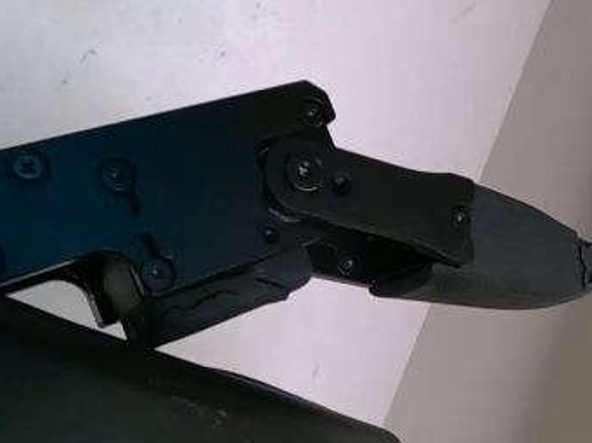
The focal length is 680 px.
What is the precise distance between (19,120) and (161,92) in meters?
0.073

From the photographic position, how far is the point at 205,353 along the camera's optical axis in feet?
1.298

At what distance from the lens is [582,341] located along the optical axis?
92.8 centimetres

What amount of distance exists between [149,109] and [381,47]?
24.1 centimetres

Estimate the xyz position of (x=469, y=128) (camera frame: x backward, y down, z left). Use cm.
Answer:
(-73.7, -10.1, -19.0)

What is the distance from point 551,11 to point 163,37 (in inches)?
34.05

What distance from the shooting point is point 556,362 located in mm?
921

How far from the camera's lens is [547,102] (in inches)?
40.78

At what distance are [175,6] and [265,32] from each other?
72mm

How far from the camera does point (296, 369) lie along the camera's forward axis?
0.516 m

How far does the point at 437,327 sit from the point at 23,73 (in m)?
0.679

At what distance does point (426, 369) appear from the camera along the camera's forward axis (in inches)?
32.55

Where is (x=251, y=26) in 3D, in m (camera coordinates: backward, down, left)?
(-0.354, -0.098, 0.022)

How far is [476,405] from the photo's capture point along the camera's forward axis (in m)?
0.883

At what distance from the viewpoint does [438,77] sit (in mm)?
611

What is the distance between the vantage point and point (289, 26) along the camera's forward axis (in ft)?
1.262

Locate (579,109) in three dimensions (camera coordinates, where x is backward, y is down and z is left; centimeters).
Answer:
(-107.6, -18.0, -45.7)

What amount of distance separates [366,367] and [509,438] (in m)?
0.350
